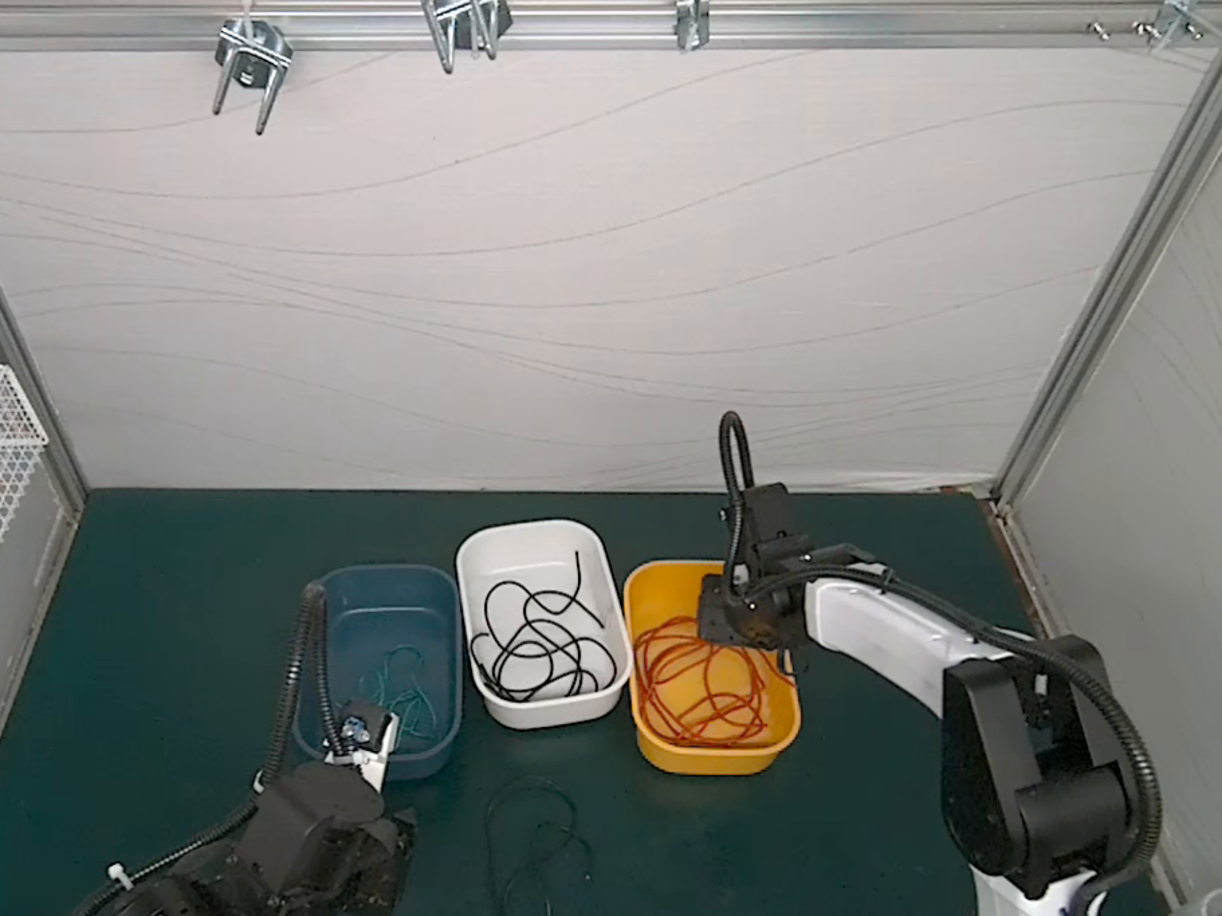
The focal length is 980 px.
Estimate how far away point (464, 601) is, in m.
1.046
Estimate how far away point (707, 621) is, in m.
0.951
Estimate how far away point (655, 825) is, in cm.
96.4
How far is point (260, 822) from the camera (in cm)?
55.3
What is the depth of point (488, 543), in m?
1.097
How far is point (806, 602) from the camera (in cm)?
75.2
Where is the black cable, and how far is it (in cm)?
(503, 863), 93.9 cm
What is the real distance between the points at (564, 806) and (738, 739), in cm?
19.2
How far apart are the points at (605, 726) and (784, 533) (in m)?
0.293
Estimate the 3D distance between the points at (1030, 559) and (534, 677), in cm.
67.4
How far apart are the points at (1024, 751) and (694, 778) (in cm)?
47.5
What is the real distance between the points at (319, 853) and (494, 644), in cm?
53.1
